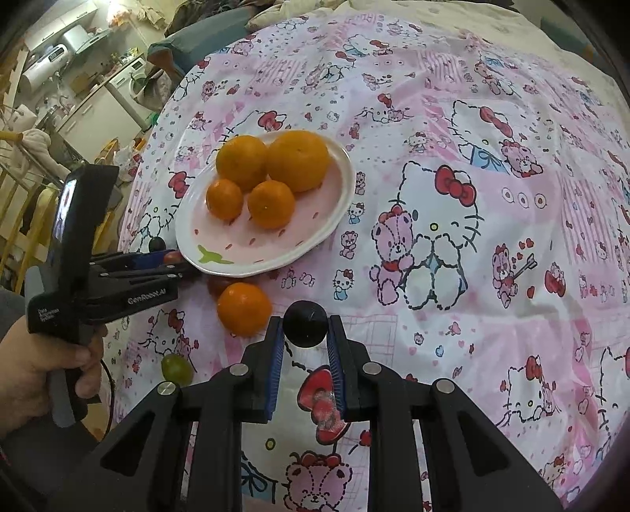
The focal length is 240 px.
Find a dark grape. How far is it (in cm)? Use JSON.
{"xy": [305, 324], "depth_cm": 11.2}
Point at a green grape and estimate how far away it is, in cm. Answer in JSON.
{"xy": [176, 368], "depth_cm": 17.3}
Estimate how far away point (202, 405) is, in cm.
6.3
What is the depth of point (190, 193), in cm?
26.4
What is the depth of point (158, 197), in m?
0.28
